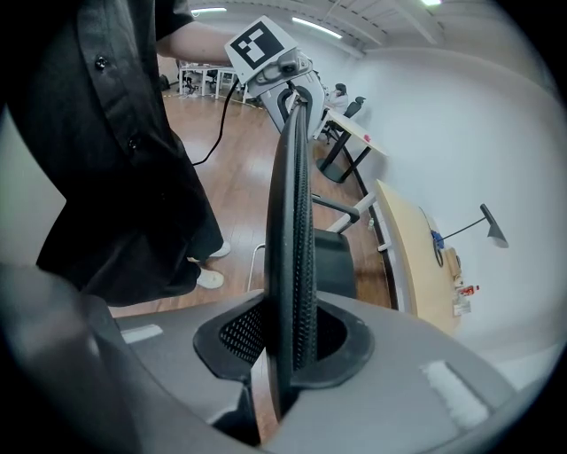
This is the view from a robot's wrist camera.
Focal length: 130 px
(1) how far is it the point at (211, 160) to the point at (369, 152)
a. 0.76 meters
b. 1.69 meters
c. 2.51 meters
d. 1.13 meters
Solution: c.
(2) Check whether the distance from the camera to the point at (353, 241) is below 1 meter.
a. No
b. Yes
Solution: a.
(3) Determine whether the point at (186, 144) is located at a distance greater than 2.2 meters from the camera.
a. No
b. Yes
Solution: a.
(4) Need the closer of the point at (369, 152) and the point at (211, 160) to the camera.
a. the point at (211, 160)
b. the point at (369, 152)
Solution: a.
(5) Distance of the point at (204, 139) from the lens?
a. 0.89 meters
b. 1.51 meters
Solution: b.
(6) Which one is less deep in the scene, the point at (366, 133) or the point at (367, 130)?
a. the point at (367, 130)
b. the point at (366, 133)
Solution: b.
